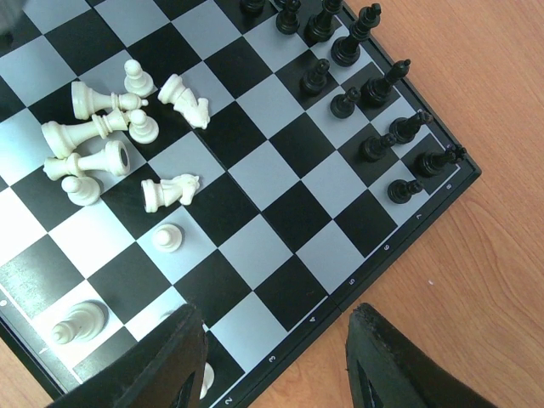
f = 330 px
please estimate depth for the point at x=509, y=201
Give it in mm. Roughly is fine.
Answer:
252 millimetres.
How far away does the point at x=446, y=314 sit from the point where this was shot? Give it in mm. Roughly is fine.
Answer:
229 millimetres.
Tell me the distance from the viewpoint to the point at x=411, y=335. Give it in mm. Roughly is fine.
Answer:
222 millimetres.
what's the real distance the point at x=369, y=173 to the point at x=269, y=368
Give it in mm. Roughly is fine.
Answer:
132 millimetres.
